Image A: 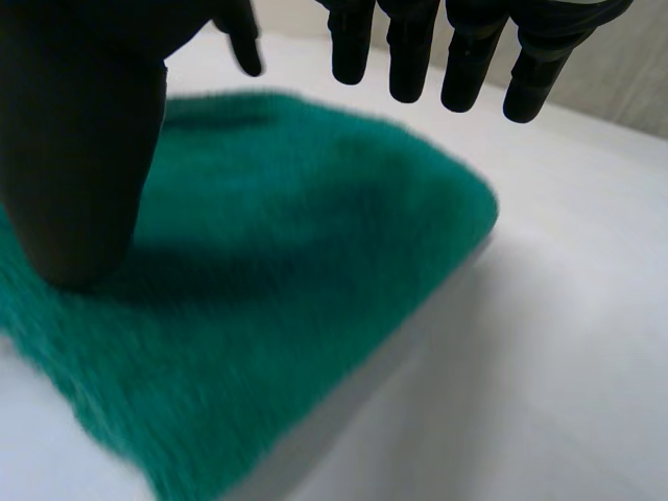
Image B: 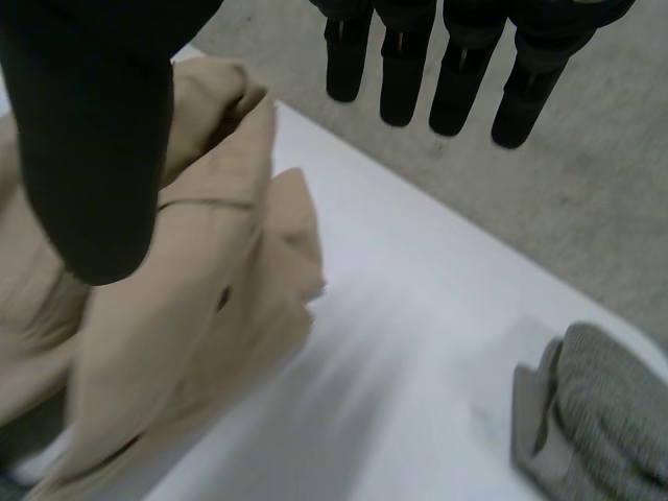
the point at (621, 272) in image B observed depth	601 mm
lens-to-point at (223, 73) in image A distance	481 mm
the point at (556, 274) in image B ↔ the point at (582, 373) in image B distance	346 mm
